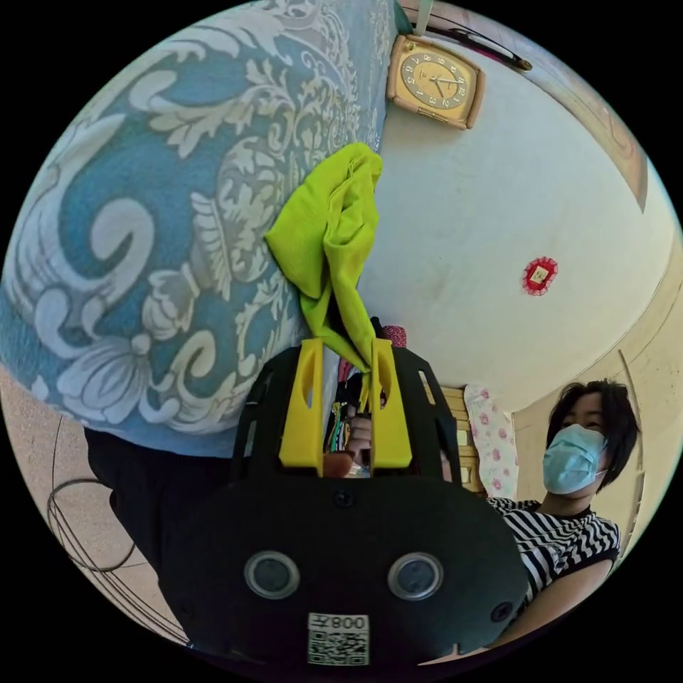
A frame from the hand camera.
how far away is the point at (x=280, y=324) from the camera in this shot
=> about 15.5 cm
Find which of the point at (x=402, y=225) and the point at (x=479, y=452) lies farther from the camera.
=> the point at (x=479, y=452)
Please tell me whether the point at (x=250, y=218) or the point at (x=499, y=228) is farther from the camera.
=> the point at (x=499, y=228)
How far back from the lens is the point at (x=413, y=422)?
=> about 7.4 cm
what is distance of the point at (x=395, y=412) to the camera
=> about 7.8 cm
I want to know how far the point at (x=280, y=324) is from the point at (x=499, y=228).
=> about 115.0 cm
